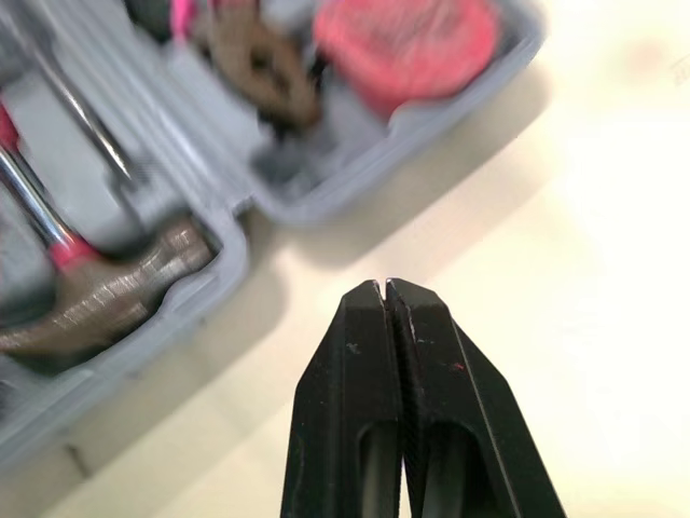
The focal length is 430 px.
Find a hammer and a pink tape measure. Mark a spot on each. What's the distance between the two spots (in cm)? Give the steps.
Hammer: pixel (106, 297), depth ≈ 12.8 cm
Pink tape measure: pixel (401, 51), depth ≈ 13.9 cm
Gap across the image ≈ 12.2 cm
Depth gap = 13.9 − 12.8 = 1.1 cm
Distance = √(gap across the image² + depth gap²) = √(12.2² + 1.1²) = 12.2 cm
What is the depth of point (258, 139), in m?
0.139
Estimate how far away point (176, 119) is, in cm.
14.1
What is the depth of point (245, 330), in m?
0.133
